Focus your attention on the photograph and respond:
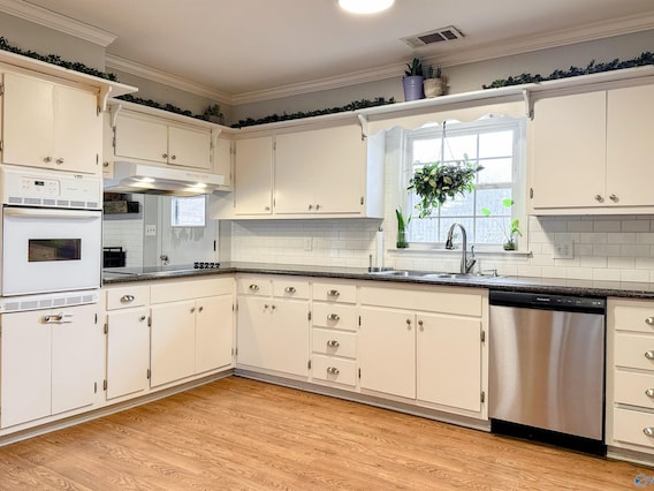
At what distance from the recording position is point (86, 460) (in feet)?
8.78

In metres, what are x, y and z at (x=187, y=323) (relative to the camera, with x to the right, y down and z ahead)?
(-1.07, 0.60, 3.84)

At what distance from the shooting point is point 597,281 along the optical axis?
10.8 ft

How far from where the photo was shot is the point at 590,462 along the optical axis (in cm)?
278

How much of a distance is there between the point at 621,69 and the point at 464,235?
1.40 m

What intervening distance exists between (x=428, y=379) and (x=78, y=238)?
241 cm

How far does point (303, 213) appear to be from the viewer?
4332mm

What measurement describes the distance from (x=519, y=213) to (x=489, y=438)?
1.60m

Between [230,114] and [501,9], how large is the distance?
281 centimetres

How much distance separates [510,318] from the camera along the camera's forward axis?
308 cm

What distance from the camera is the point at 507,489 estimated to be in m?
2.46

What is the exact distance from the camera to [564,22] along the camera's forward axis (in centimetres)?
329

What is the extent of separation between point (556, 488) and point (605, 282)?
1354mm

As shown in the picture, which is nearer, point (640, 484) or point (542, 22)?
point (640, 484)

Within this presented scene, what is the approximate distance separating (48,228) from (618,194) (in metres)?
3.37

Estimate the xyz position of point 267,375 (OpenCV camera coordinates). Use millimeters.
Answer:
(-496, 1081, 4207)

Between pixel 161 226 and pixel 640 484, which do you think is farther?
pixel 161 226

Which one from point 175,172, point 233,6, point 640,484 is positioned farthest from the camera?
point 175,172

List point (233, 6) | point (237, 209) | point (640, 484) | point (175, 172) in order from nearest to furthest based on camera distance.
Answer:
1. point (640, 484)
2. point (233, 6)
3. point (175, 172)
4. point (237, 209)

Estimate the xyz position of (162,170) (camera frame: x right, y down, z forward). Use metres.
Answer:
(-1.22, -0.56, 3.72)

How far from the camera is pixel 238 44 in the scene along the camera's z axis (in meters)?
3.67

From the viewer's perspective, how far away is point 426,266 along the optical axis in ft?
13.3
